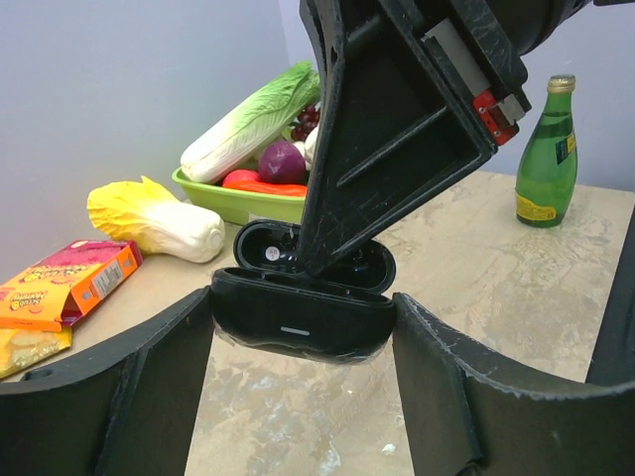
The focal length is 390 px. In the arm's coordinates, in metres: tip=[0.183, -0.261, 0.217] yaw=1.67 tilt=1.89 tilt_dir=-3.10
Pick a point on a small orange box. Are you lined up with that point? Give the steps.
Small orange box: at (56, 292)
Spot straight below the gripper: (302, 305)
Gap right in the image ~ -0.338 m
Gap up in the image ~ 0.257 m
Image right, in the arm's axes = (cos(yaw), sin(yaw)) = (cos(1.67), sin(1.67)) = (-0.099, 0.995)
Image up, in the arm's axes = (-sin(yaw), cos(yaw)) = (-0.995, -0.099)
Move = gap right * image right + gap up * image up = -0.338 * (-0.099, 0.995) + 0.257 * (-0.995, -0.099) = (-0.222, -0.362) m
Target = tip + move = (0.183, -0.261) + (-0.222, -0.362) = (-0.039, -0.623) m
Length of the move = sqrt((-0.222)**2 + (-0.362)**2) = 0.425 m
Lined up (within 0.02 m)? 0.425 >= 0.02, so no
